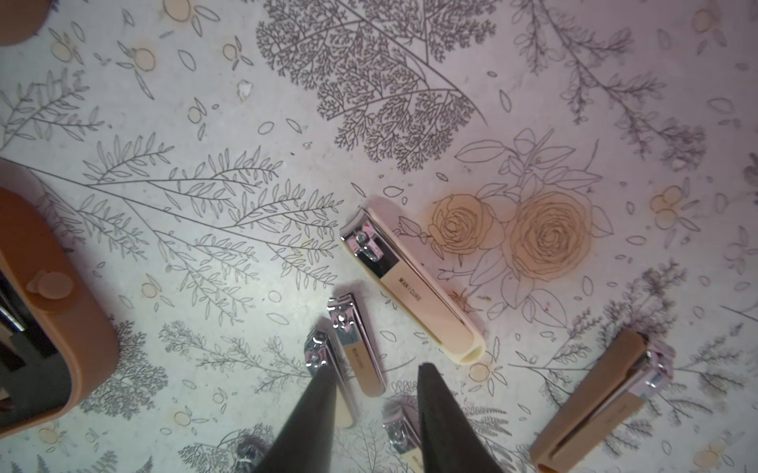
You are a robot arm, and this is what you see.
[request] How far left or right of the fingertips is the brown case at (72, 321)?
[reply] 138 mm left
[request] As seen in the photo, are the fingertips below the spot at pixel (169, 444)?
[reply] no
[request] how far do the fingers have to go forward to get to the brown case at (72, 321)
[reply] 28 mm
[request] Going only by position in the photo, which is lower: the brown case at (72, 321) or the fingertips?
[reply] the fingertips
